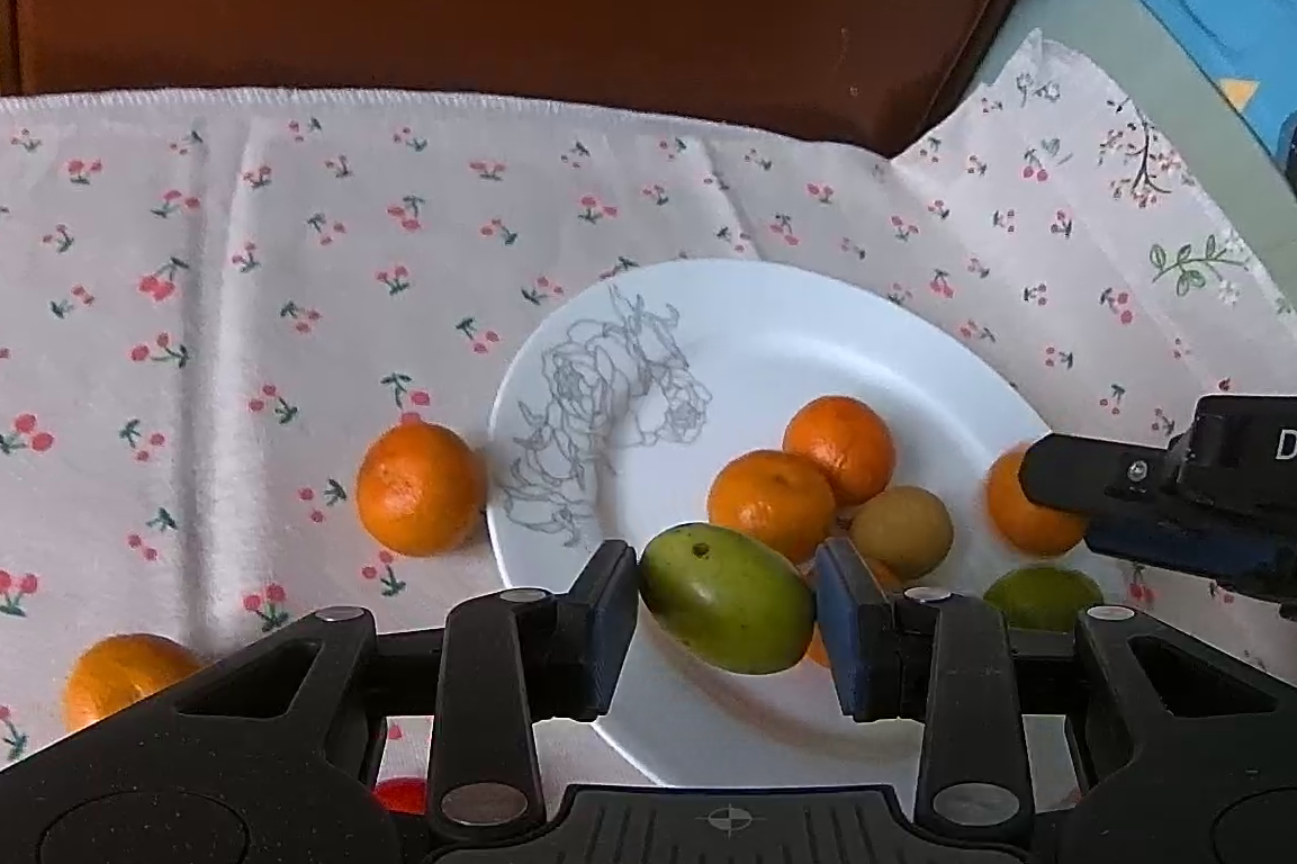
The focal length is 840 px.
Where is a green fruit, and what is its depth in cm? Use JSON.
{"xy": [721, 592], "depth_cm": 13.6}
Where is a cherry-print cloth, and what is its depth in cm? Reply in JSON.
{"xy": [127, 338], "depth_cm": 19.1}
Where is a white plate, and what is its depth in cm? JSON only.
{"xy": [677, 368], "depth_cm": 25.7}
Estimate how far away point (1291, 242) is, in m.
0.27
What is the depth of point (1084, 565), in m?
0.25
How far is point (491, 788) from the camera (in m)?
0.06
